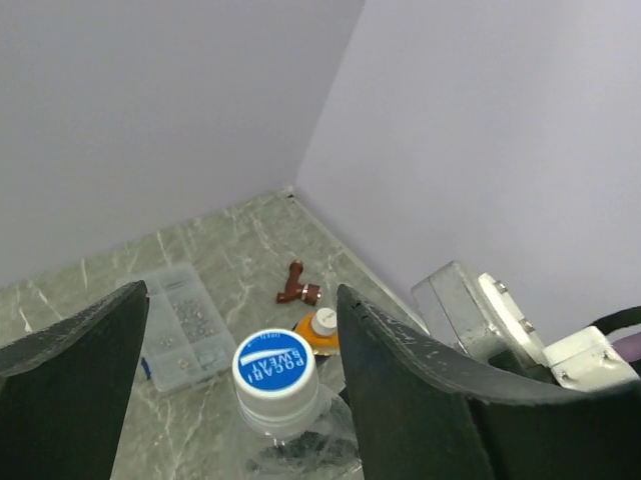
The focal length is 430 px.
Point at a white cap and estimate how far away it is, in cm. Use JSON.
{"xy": [273, 365], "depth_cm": 15.1}
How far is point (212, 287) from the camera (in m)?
0.79
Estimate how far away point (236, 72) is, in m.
0.70
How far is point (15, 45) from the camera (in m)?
0.47
